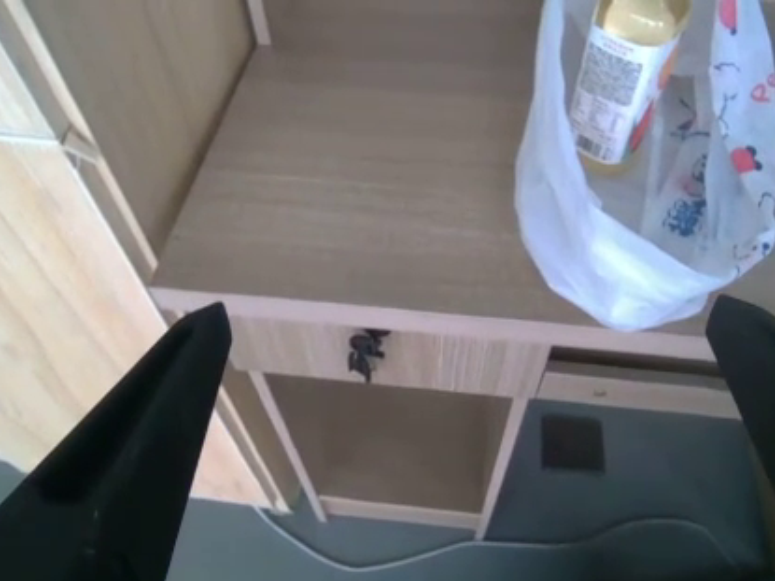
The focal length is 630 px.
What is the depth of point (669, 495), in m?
1.14
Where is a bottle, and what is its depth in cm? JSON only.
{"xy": [635, 30], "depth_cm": 45.0}
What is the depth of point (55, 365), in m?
0.71
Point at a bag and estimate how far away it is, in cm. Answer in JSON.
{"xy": [602, 234], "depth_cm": 39.3}
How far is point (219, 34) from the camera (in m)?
0.59
